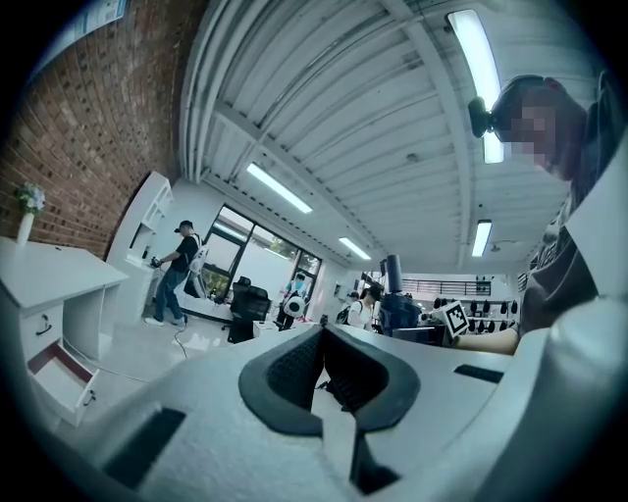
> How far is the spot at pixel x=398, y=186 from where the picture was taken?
Maybe 1.9 m.
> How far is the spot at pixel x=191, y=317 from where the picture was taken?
Maybe 2.3 m.
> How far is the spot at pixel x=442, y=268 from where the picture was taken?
Maybe 3.5 m.
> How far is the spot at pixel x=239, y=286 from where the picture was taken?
Maybe 3.0 m.
